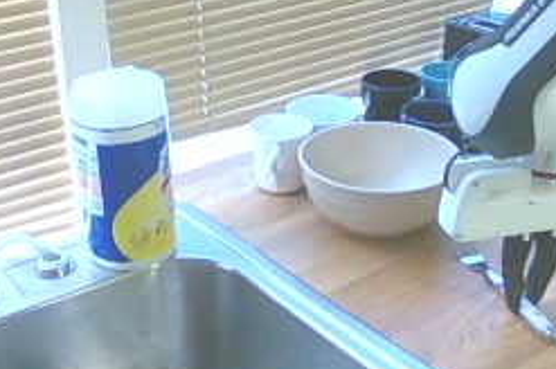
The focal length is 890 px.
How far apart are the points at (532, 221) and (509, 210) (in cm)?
2.9
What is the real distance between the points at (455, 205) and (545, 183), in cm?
8.5
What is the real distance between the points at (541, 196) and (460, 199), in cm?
8.3
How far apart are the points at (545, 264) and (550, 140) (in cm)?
24.4
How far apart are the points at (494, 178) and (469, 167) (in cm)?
2.4
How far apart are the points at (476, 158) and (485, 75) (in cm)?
16.8
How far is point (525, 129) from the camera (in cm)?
67.5
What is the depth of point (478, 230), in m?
0.840
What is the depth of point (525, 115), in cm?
66.7
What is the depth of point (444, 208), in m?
0.842
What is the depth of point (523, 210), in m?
0.840
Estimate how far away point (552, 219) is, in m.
0.851
